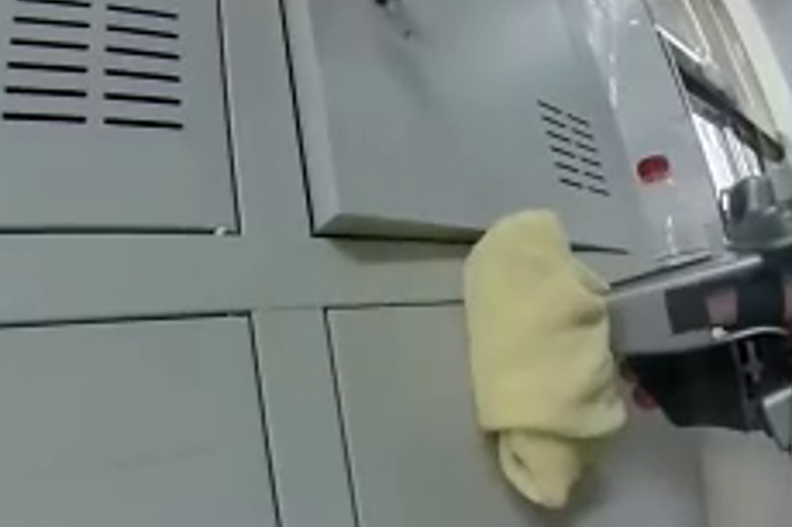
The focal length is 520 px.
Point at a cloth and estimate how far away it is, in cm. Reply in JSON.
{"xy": [538, 335], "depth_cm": 21.4}
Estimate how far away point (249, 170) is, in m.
0.202
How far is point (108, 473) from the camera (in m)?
0.153
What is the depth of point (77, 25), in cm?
17.4
